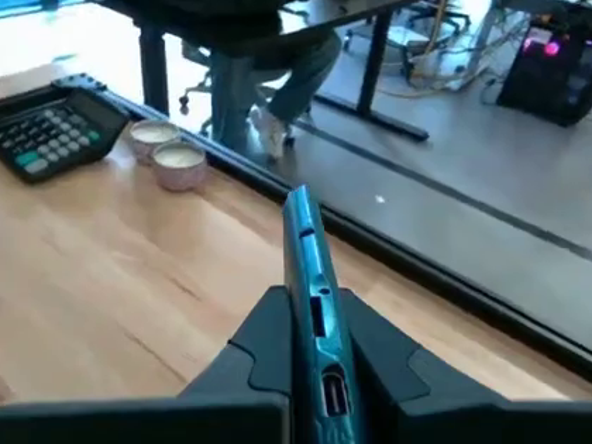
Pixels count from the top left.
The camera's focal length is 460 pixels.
[INFO] depth of the surface at (347,412): 6.9 cm
[INFO] the surface at (372,10) to the surface at (350,285) dist: 117.5 cm
[INFO] spatial distance the surface at (14,200) to the surface at (26,213): 2.9 cm
[INFO] the surface at (372,10) camera range: 138.6 cm
